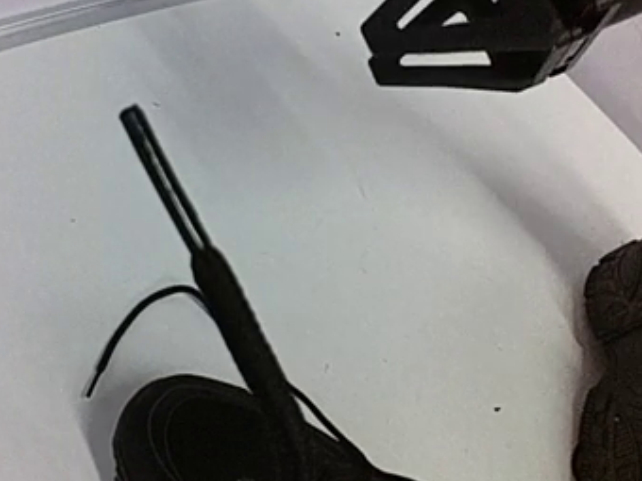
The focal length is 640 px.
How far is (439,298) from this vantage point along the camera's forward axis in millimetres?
451

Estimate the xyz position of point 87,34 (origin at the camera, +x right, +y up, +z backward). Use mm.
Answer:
(-186, 164, -473)

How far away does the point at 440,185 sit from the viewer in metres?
0.52

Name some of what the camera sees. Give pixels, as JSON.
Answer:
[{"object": "thin black lace", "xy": [227, 287]}]

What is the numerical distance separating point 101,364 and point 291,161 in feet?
0.69

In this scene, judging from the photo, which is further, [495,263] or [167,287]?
[495,263]

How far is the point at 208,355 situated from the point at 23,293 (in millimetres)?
114

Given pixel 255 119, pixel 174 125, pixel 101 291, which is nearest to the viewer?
pixel 101 291

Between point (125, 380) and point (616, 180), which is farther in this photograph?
point (616, 180)

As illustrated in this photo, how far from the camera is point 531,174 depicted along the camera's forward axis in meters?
0.57

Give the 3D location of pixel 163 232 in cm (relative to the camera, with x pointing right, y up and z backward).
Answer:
(-10.0, 0.4, -40.2)

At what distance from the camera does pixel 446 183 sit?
51.8cm

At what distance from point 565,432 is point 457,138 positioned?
267 millimetres

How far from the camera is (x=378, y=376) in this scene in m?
0.40

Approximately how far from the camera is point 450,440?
0.39m

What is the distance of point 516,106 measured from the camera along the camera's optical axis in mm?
619

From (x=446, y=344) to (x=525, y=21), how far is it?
0.25 meters

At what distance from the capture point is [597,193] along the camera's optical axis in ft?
1.93
